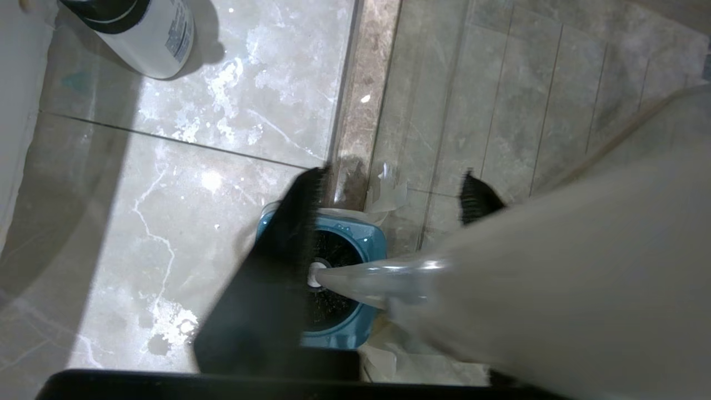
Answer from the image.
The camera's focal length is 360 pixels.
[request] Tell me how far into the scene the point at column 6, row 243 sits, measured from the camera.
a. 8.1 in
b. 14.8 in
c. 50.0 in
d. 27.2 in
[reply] b
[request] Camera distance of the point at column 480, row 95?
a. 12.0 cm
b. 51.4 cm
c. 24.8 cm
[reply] b
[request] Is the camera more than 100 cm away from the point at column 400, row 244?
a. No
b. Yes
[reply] a
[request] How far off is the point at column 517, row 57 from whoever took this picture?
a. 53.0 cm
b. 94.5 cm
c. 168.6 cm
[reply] a
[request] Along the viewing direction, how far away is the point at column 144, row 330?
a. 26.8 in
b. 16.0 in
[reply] b
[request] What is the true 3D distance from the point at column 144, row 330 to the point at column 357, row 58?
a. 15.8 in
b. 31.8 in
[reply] a
